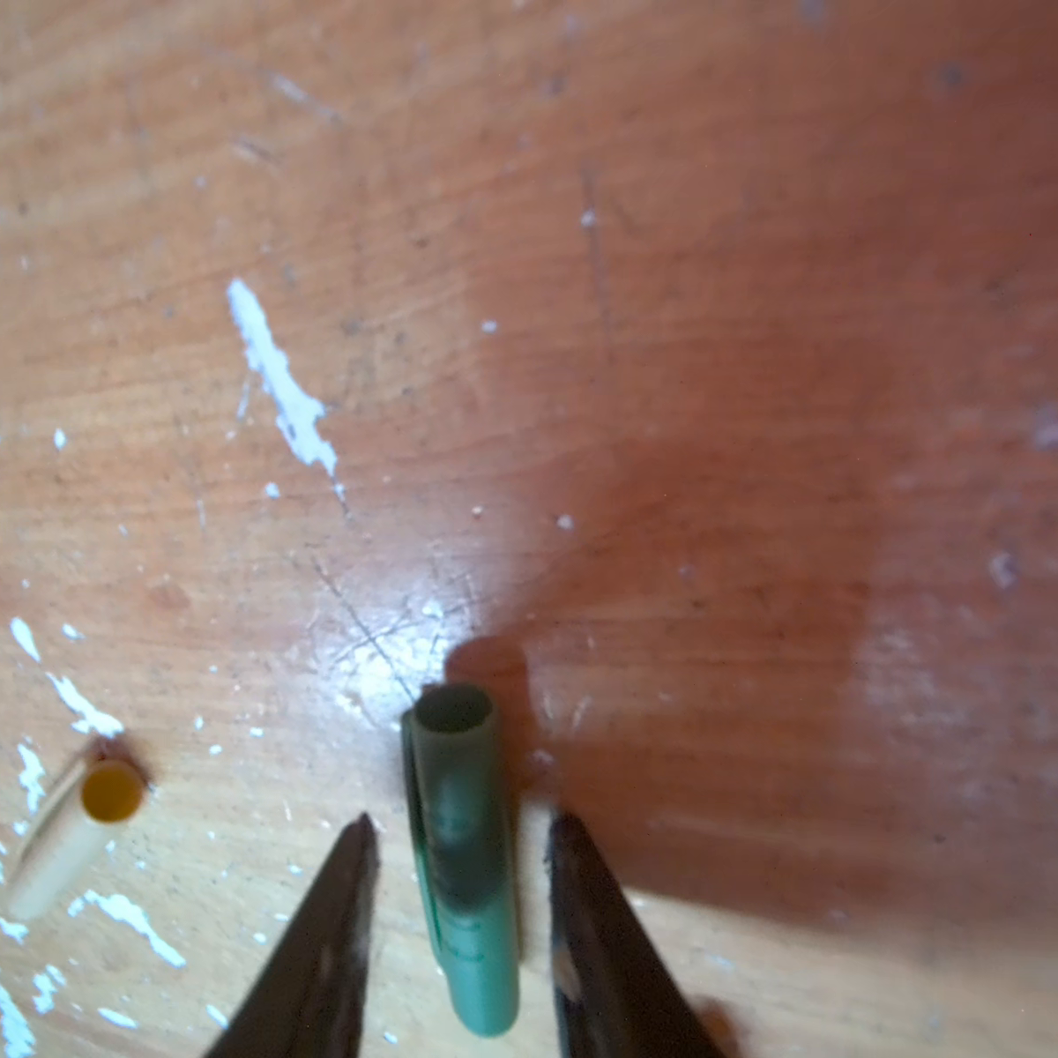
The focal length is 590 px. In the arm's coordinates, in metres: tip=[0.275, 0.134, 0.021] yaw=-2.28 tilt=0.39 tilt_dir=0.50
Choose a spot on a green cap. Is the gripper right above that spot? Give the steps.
Green cap: at (465, 871)
Going straight down, the gripper lands at: (457, 851)
Gap right in the picture: about 0.003 m
Gap up in the picture: about 0.003 m
Picture right, in the arm's axes = (cos(yaw), sin(yaw)) = (cos(-2.28), sin(-2.28)) = (-0.651, -0.759)
Picture up, in the arm's axes = (-sin(yaw), cos(yaw)) = (0.759, -0.651)
Move = gap right * picture right + gap up * picture up = 0.003 * (-0.651, -0.759) + 0.003 * (0.759, -0.651) = (0.000, -0.004) m
New position = tip + move = (0.275, 0.134) + (0.000, -0.004) = (0.275, 0.130) m
Length of the move = sqrt(0.000^2 + (-0.004)^2) = 0.004 m
Lined up (within 0.02 m)? 0.004 < 0.02, so yes
